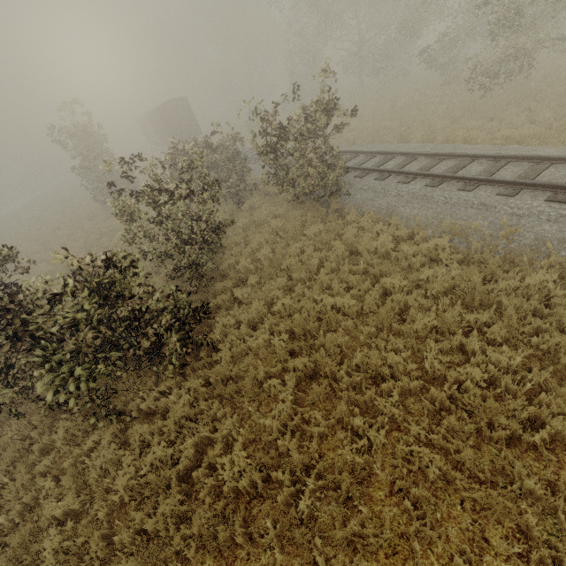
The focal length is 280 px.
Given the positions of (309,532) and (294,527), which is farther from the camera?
(294,527)

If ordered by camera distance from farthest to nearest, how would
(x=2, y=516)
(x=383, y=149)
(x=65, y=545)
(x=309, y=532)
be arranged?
(x=383, y=149), (x=2, y=516), (x=65, y=545), (x=309, y=532)

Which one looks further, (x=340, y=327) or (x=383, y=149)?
(x=383, y=149)

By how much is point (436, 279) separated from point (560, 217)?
302 cm

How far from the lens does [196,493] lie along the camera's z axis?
16.0 feet

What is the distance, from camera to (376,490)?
163 inches

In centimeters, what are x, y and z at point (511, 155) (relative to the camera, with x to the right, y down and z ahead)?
(682, -381, 845)

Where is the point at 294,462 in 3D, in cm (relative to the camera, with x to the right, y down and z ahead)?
(19, 303, 476)

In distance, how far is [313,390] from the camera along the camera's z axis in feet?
17.3

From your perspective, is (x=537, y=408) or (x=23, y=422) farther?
(x=23, y=422)

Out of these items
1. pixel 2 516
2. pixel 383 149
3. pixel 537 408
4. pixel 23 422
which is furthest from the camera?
pixel 383 149

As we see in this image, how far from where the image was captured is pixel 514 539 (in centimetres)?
338

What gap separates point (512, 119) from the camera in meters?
12.0

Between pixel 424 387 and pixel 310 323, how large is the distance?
2555 millimetres

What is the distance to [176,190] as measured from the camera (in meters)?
7.53

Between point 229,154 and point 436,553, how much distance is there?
45.9 feet

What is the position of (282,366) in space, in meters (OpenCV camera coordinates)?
(-0.01, 1.85, 6.27)

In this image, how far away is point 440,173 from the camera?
8.93 metres

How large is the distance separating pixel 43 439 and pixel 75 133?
23526 mm

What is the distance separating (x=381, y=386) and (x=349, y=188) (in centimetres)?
822

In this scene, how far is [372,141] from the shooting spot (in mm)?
16469

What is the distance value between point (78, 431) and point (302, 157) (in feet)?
33.4
